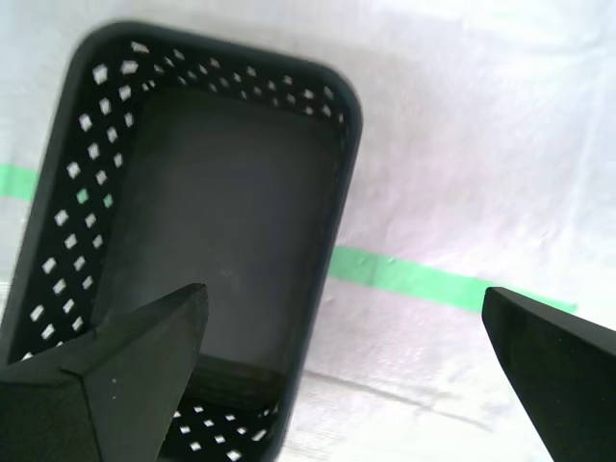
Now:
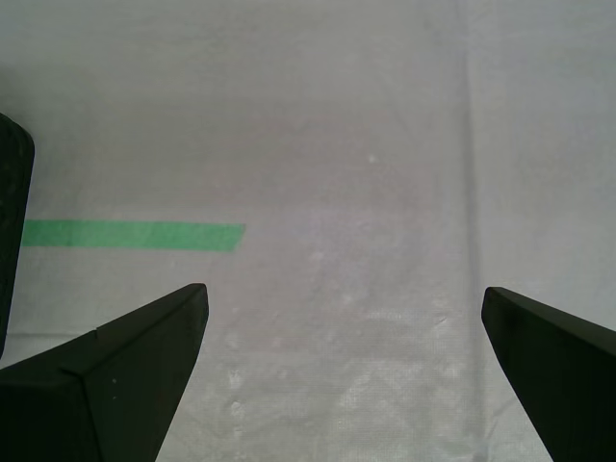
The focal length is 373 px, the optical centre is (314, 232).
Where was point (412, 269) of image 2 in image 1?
out of view
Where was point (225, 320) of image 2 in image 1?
hidden
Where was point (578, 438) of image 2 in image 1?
on the gripper
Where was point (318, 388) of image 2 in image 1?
out of view
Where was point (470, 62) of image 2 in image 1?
out of view
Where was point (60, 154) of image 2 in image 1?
[371, 171]
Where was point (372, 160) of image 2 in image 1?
out of view
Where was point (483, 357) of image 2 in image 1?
out of view
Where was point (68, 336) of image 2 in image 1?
[356, 386]
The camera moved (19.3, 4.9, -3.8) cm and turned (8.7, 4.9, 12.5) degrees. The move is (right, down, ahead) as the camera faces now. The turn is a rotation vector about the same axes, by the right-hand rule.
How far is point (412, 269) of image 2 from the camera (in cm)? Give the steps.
Same point in image 1: out of view, so can't triangulate
Depth: about 26.4 cm
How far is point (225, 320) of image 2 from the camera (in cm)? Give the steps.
Same point in image 1: hidden, so can't triangulate
Depth: about 24.9 cm
